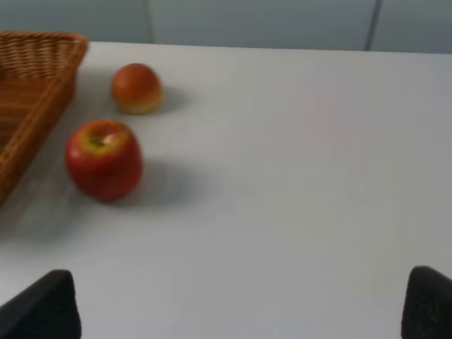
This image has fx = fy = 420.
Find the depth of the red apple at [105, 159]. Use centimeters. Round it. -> The camera is 43 centimeters from the red apple at [105, 159].
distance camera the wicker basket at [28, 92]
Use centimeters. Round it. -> The depth is 59 centimeters.
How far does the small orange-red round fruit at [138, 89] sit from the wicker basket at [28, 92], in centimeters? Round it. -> About 16 centimeters, straight-line.
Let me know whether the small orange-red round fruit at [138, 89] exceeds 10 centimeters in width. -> nope
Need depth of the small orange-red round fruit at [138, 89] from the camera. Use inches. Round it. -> About 22 inches from the camera.
